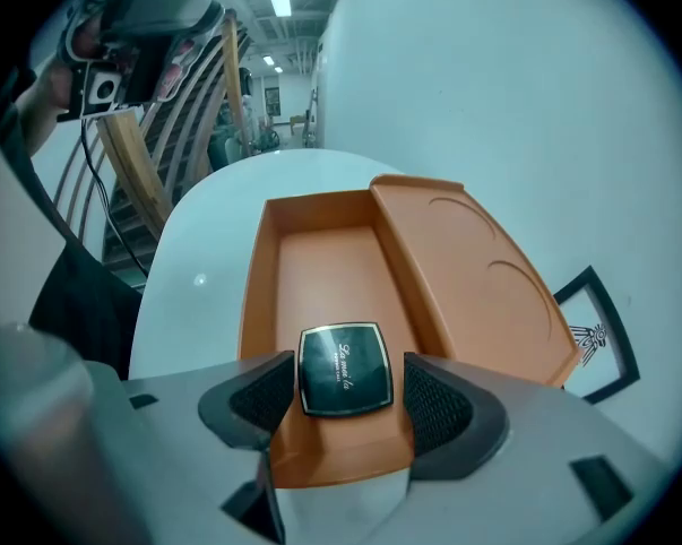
Between pixel [385, 127] and pixel [480, 364], the lens is nearest to pixel [480, 364].
Between pixel [298, 115] and pixel [385, 389], the object deeper in the scene is pixel [298, 115].
From the viewpoint of this photo, pixel [387, 209] is 16.0 centimeters away.
The distance from the camera to pixel [283, 365] is 7.7 centimeters.
